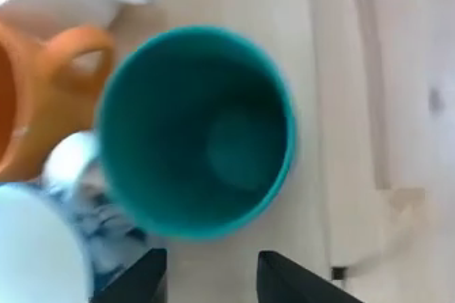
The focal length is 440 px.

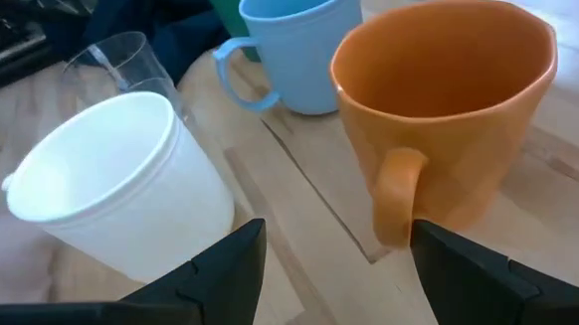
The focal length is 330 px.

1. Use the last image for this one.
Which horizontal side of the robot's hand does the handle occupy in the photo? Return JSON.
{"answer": "right"}
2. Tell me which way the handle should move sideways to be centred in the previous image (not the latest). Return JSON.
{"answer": "right"}
